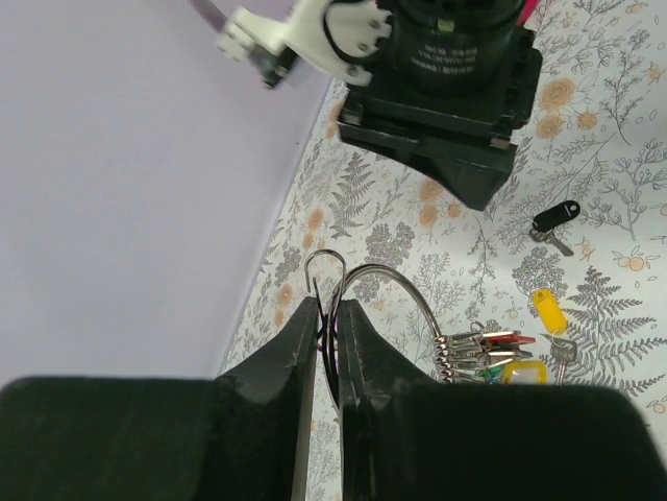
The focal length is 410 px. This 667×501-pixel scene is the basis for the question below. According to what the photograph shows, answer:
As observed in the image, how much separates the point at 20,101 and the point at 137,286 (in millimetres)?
319

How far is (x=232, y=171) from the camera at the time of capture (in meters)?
0.766

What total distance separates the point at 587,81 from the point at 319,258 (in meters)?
0.441

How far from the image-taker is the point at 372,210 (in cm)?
63.2

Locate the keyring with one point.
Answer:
(417, 295)

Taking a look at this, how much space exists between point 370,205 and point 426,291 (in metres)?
0.181

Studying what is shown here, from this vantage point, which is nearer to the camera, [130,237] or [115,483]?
[115,483]

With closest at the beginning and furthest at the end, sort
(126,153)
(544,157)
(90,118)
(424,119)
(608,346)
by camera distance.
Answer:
(424,119)
(608,346)
(544,157)
(90,118)
(126,153)

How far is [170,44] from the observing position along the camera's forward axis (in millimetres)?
647

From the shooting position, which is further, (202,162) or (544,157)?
(202,162)

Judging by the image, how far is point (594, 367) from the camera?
14.64 inches

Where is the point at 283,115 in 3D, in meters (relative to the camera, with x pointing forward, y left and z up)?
(0.803, 0.104, 0.279)

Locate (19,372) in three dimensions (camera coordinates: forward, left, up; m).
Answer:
(0.626, 0.495, -0.181)

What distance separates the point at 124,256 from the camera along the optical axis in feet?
2.238

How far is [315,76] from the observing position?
82.3cm

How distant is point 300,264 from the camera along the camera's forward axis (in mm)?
726

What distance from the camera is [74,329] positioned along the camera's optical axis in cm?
66.1

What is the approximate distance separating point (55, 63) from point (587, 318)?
2.429 ft
